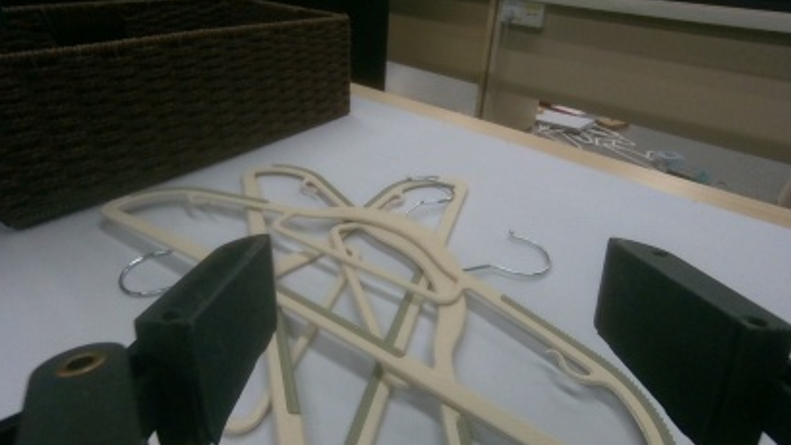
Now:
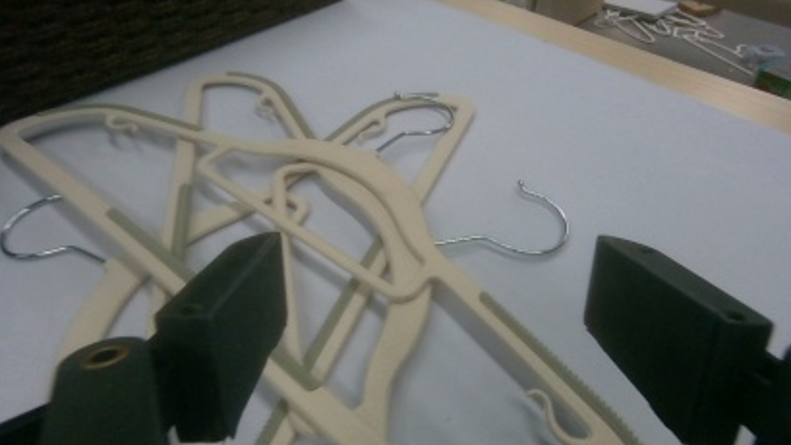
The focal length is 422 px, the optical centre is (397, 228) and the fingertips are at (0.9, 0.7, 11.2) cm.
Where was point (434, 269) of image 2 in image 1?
[465, 283]
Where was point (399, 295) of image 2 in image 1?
[444, 299]
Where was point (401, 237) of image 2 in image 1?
[436, 265]
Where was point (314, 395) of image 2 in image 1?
[402, 360]
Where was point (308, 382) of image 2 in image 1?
[395, 352]
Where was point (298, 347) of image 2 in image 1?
[380, 335]
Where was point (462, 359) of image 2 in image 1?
[495, 339]
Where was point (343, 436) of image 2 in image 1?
[429, 382]
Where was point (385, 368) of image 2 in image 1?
[446, 344]
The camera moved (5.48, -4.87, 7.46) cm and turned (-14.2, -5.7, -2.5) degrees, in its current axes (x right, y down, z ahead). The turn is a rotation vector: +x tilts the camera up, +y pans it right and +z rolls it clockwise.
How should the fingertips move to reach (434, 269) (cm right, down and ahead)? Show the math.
Match in image 1: (465, 283)
Lens distortion: small
Corrected for the turn = (465, 283) rotated by (14.2, 5.7, 2.5) degrees = (509, 182)
Parallax in y = 182 - 269 = -87 px
Pixels from centre = 182 - 228 = -46 px
Depth = (focal length * move down - pixels from centre * move ahead) / parallax = (422 * (-4.87) - (-46) * 7.46) / (-87) = (-2055.14 - (-343.16)) / (-87) = -1711.98 / (-87) = 19.7 cm
Right of the camera = (x - centre x) * depth / focal length = (434 - 397) * 19.7 / 422 = 1.7 cm
Down from the camera = (y - centre y) * depth / focal length = (269 - 228) * 19.7 / 422 = 1.9 cm
From the fingertips = (right, down, depth) - fingertips = (1.7, 1.9, 19.7) - (0.9, 0.7, 11.2) = (0.8, 1.2, 8.5) cm
Is that point where the fingertips would close? no
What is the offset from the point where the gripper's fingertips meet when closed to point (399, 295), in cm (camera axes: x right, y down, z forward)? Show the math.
Match in image 1: (444, 299)
Lens distortion: small
Corrected for the turn = (444, 299) rotated by (14.2, 5.7, 2.5) degrees = (486, 197)
Parallax in y = 197 - 295 = -98 px
Pixels from centre = 197 - 228 = -31 px
Depth = (focal length * move down - pixels from centre * move ahead) / parallax = (422 * (-4.87) - (-31) * 7.46) / (-98) = (-2055.14 - (-231.26)) / (-98) = -1823.88 / (-98) = 18.6 cm
Right of the camera = (x - centre x) * depth / focal length = (399 - 397) * 18.6 / 422 = 0.1 cm
Down from the camera = (y - centre y) * depth / focal length = (295 - 228) * 18.6 / 422 = 3.0 cm
From the fingertips = (right, down, depth) - fingertips = (0.1, 3.0, 18.6) - (0.9, 0.7, 11.2) = (-0.8, 2.3, 7.4) cm
Is that point where the fingertips would close? no
